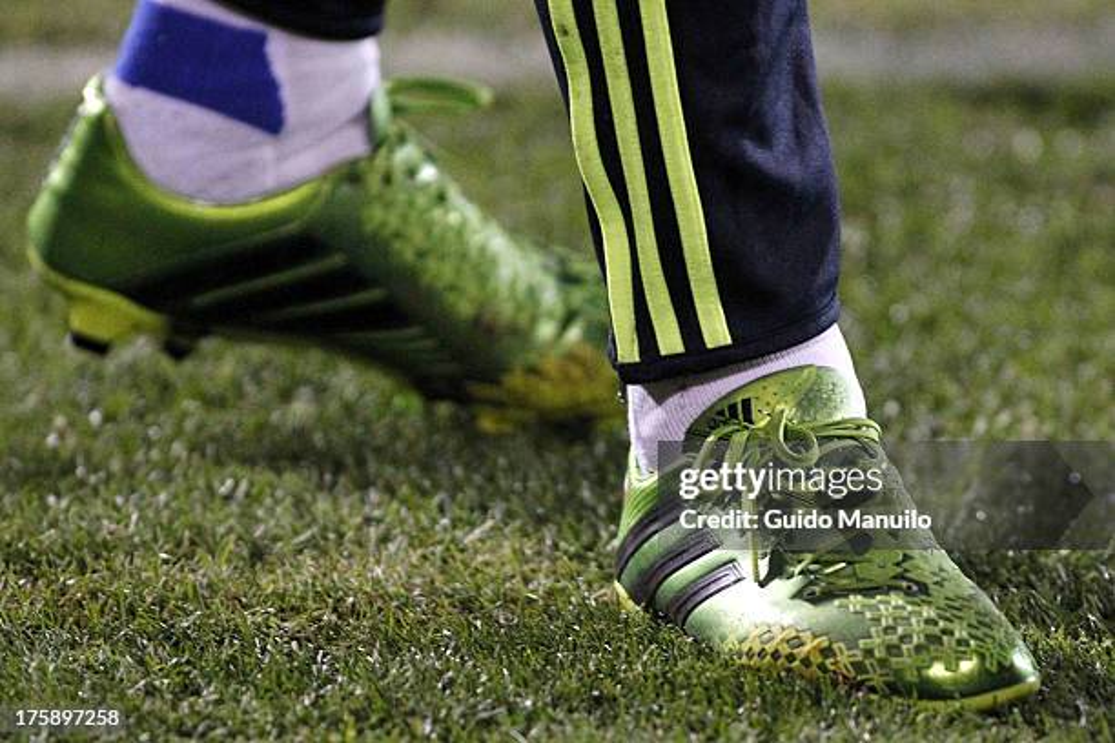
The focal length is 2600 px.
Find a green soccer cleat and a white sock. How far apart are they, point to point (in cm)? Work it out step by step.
Green soccer cleat: pixel (330, 266), depth ≈ 133.8 cm
White sock: pixel (711, 386), depth ≈ 110.2 cm
Offset across the image ≈ 19.1 cm
Depth offset = 133.8 − 110.2 = 23.6 cm
Distance = √(offset across the image² + depth offset²) = √(19.1² + 23.6²) = 30.4 cm
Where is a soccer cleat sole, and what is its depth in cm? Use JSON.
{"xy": [933, 705], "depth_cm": 101.8}
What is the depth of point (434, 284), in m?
1.35
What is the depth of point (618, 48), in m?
1.06
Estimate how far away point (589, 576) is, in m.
1.18
